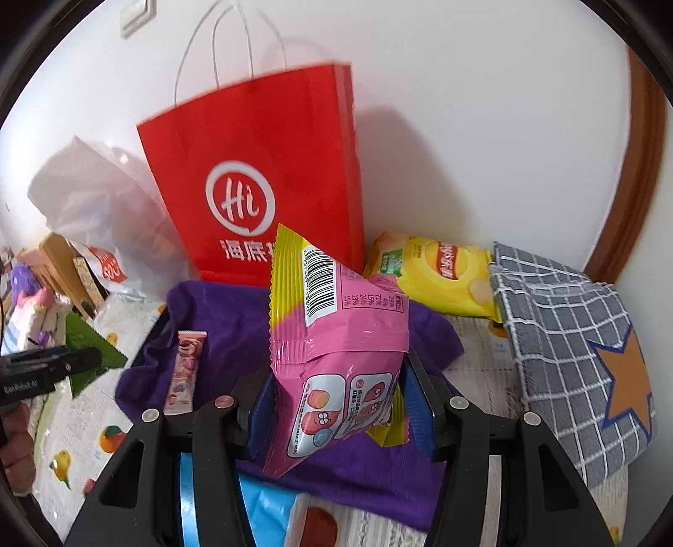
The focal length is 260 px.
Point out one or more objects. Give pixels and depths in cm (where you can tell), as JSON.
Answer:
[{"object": "grey checked cloth bag", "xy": [581, 345]}, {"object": "yellow chips bag", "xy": [442, 274], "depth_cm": 30.1}]

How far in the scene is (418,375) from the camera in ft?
0.30

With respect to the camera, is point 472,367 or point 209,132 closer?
point 209,132

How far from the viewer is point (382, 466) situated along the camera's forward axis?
0.549 ft

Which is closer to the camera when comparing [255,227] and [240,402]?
[240,402]

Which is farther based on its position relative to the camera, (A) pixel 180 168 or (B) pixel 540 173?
(B) pixel 540 173

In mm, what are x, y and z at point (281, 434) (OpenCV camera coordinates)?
(-23, 56, 85)

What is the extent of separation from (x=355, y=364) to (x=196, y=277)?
0.36 meters

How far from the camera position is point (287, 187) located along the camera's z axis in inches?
8.46

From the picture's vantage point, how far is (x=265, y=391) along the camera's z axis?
84 millimetres

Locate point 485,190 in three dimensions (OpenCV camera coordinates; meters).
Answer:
(0.200, -0.134, 0.304)

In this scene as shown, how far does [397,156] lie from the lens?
0.976ft

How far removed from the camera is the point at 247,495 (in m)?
0.13

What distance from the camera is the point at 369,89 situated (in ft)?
0.80

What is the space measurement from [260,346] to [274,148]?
215 mm

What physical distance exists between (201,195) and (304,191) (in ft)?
0.39

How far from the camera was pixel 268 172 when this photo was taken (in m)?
0.21

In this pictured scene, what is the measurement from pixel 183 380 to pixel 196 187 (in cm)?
20.7
